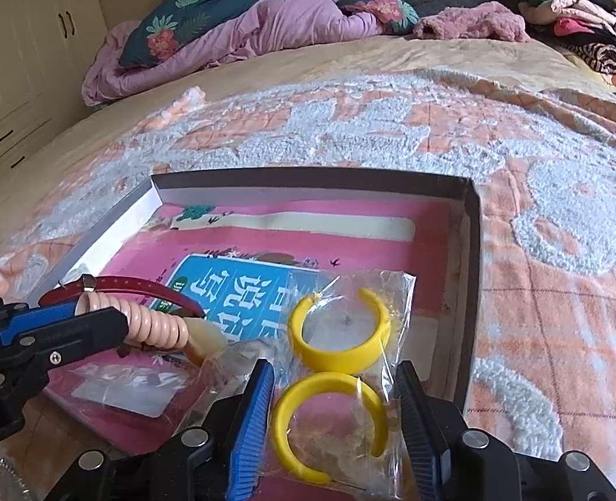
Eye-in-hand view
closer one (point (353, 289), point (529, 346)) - point (353, 289)
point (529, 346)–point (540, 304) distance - 0.032 m
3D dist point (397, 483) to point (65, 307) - 0.160 m
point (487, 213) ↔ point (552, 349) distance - 0.130 m
